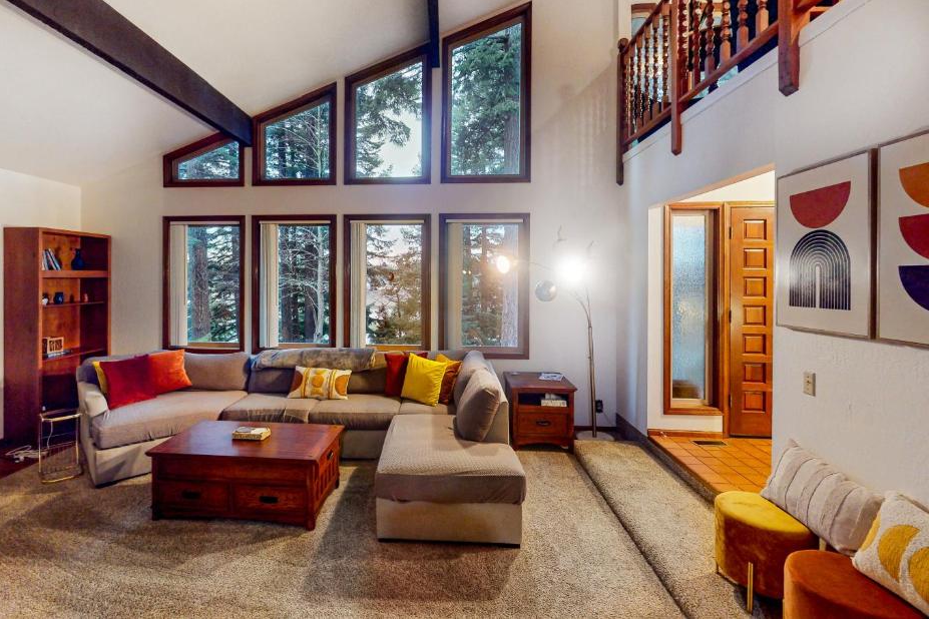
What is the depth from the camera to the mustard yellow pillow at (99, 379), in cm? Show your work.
Edges: (99, 360), (105, 395)
True span across the line of sight ≈ 29.6 cm
Apparent span = √((105 - 99)² + (395 - 360)²) = 36 px
Focal length ≈ 460 px
Depth = focal length × true span / apparent span = 460 × 29.6 / 36 = 378.2 cm
